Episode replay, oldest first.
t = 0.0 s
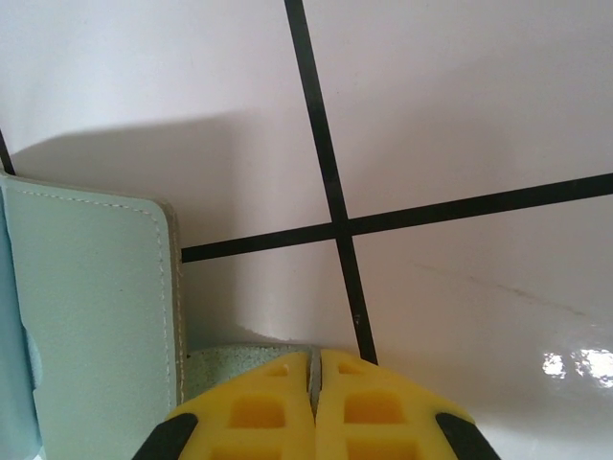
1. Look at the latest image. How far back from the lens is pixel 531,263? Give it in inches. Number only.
3.1
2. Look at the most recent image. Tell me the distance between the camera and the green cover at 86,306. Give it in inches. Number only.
3.9
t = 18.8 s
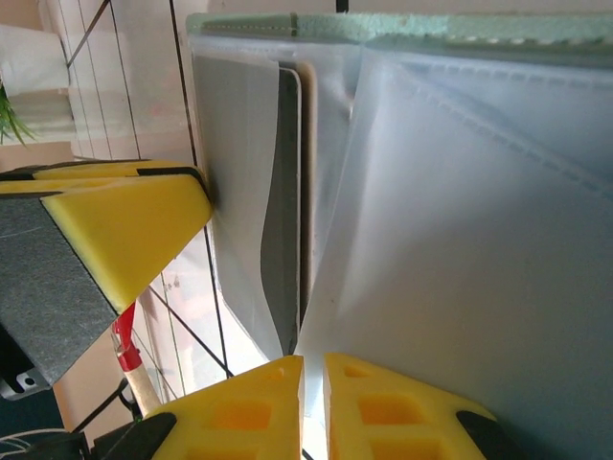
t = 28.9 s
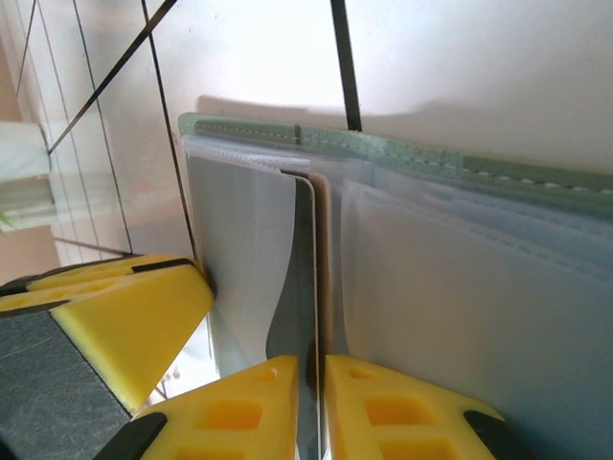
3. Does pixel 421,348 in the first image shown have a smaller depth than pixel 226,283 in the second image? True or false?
True
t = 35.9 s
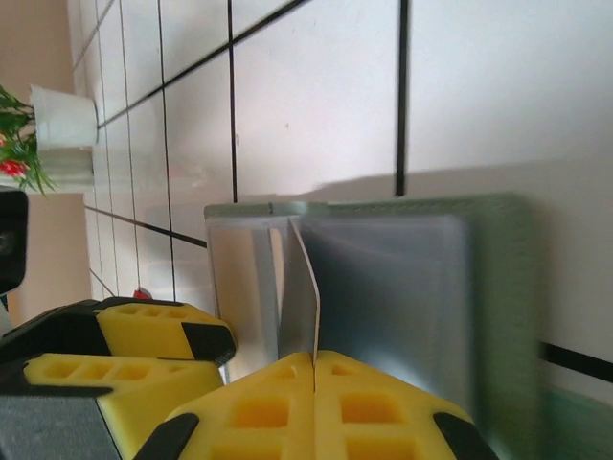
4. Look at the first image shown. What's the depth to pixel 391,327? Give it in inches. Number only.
3.5
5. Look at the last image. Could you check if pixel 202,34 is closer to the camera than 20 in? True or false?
True
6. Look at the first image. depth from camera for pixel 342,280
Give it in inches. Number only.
3.6
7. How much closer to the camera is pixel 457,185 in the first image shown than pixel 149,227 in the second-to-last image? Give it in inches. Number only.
4.8
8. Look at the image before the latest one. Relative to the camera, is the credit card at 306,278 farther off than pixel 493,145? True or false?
True
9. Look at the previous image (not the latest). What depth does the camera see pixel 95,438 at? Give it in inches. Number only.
4.0
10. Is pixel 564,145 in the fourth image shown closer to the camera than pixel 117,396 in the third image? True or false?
True
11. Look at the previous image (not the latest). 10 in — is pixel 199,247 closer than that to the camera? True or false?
True
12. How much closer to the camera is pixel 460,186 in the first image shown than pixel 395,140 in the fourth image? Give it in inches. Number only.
1.1
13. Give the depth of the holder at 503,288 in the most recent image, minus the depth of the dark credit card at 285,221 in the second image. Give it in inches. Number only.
-0.9
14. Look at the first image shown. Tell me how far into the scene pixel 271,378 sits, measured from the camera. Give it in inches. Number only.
3.0
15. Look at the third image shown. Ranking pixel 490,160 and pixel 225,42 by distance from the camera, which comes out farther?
pixel 225,42
